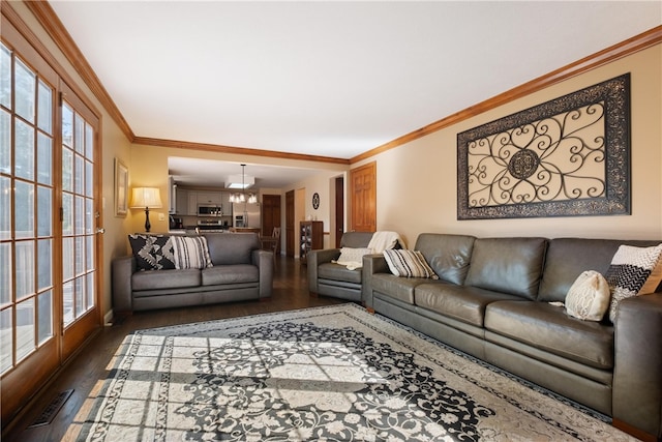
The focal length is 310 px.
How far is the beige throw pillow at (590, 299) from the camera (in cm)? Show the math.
Opposite edges: (589, 270), (589, 321)
Real size ≈ 30.1 cm
Apparent size = 321 - 270 = 51 px
Depth = focal length · real size / apparent size = 310 · 30.1 / 51 = 183.0 cm
